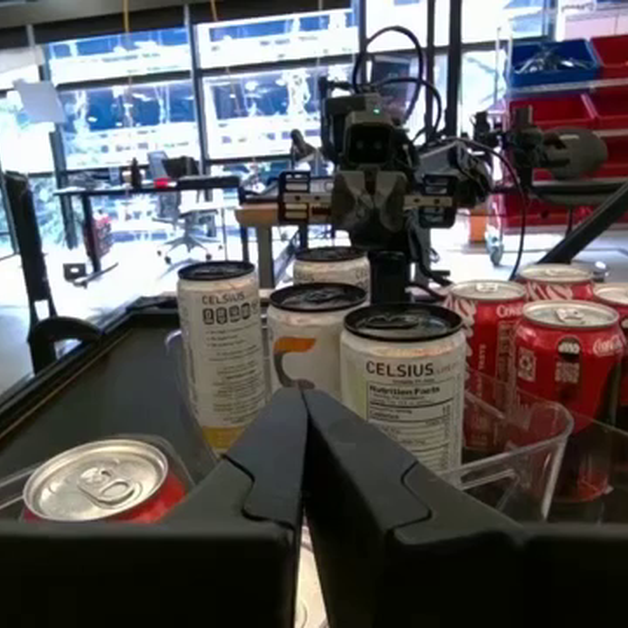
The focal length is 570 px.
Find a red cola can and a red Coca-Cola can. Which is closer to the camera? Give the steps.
Red cola can: pixel (567, 348), depth ≈ 35.2 cm
Red Coca-Cola can: pixel (107, 480), depth ≈ 24.3 cm
Depths: 24.3 < 35.2
Answer: red Coca-Cola can
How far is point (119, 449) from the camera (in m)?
0.26
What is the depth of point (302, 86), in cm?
405.2
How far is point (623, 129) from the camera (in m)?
1.80
